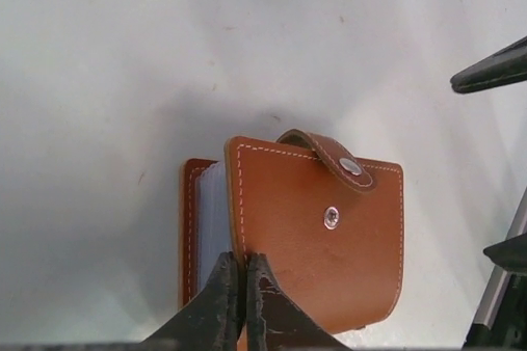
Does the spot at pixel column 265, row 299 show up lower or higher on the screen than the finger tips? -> Lower.
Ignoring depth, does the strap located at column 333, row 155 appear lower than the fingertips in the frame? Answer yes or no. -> No.
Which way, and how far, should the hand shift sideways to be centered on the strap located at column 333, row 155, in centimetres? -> 3.4 cm right.
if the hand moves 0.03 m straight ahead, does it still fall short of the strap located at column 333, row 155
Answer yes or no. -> Yes.
